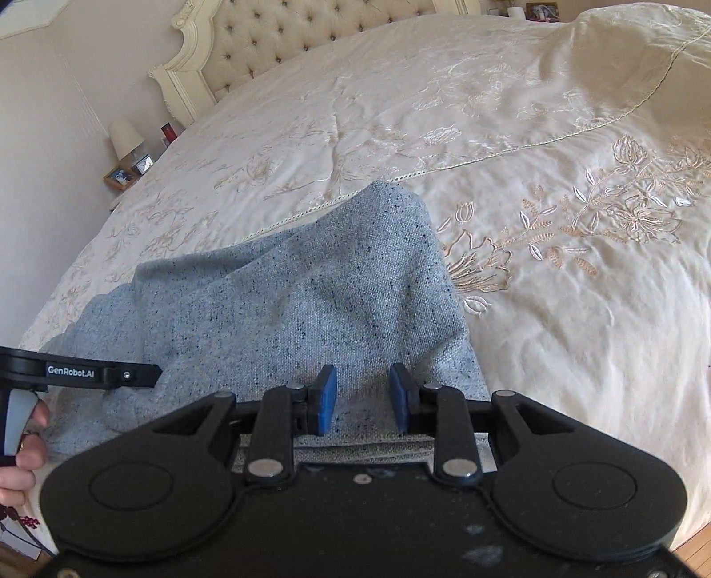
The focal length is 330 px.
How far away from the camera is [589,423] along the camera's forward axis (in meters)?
0.123

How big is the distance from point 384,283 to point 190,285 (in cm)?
20.1

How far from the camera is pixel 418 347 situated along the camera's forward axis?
0.162 m

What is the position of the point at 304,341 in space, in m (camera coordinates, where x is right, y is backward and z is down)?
(-0.035, -0.186, 0.027)

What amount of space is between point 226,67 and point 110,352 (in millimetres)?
1835

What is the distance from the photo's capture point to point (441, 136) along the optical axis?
0.353 m

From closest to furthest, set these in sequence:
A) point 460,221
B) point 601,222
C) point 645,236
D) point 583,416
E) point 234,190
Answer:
point 583,416, point 645,236, point 601,222, point 460,221, point 234,190

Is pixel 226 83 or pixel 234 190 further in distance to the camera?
pixel 226 83

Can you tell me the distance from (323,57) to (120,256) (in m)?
1.243

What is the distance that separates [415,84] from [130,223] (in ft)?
2.157

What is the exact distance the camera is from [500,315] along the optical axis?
0.173 metres

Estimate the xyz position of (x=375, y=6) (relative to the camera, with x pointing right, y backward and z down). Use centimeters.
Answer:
(5.5, -129.1, -153.7)

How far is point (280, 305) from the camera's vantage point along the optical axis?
21.2 cm

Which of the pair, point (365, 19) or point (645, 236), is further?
point (365, 19)

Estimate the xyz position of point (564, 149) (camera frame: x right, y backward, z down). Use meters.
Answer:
(0.190, -0.254, -0.137)

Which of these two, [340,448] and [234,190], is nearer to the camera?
[340,448]

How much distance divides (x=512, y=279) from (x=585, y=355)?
0.216 ft

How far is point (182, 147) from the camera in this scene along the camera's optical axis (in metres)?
1.173

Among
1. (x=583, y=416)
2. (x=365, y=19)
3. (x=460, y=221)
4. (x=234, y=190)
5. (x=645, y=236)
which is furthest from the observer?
(x=365, y=19)

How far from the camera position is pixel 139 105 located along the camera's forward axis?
1493mm

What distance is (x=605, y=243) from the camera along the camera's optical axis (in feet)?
0.566

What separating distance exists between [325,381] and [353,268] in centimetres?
9.8

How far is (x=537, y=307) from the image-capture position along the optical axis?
0.167 meters
